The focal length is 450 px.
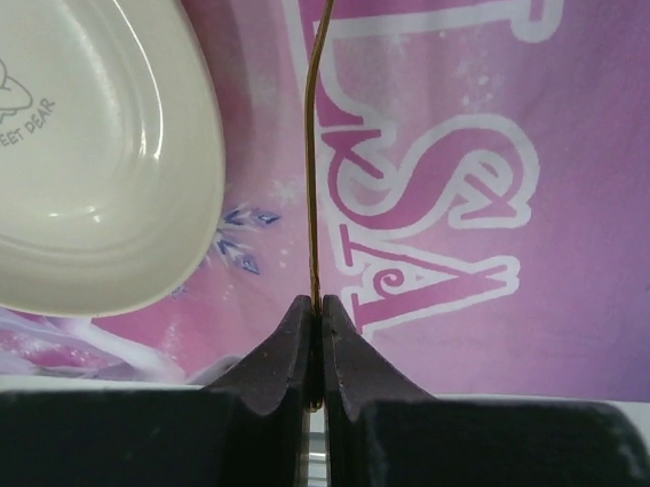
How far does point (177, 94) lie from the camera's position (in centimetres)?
15.2

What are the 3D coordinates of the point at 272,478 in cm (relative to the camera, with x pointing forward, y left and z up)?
(5.4, 0.6, -2.8)

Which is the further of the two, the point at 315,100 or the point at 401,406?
the point at 315,100

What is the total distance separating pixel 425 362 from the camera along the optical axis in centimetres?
23.3

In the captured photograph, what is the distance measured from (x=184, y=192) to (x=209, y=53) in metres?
0.054

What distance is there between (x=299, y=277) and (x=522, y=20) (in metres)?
0.132

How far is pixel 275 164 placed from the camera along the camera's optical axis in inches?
6.57

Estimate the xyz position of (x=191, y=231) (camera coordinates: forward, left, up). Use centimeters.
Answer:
(17.1, 5.1, 0.5)

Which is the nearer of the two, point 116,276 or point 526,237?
point 526,237

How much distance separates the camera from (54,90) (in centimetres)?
15.8

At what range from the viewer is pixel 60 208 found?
195mm

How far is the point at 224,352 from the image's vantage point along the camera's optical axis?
253mm

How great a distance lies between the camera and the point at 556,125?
5.59 inches

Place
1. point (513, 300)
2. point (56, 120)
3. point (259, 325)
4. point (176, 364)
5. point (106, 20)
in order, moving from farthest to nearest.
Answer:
1. point (176, 364)
2. point (259, 325)
3. point (513, 300)
4. point (56, 120)
5. point (106, 20)

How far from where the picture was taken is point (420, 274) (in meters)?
0.196

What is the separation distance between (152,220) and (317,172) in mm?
74

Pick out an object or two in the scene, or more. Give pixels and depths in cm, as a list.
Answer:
- gold spoon [312, 136]: 15.4 cm

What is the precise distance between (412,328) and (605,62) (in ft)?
0.448
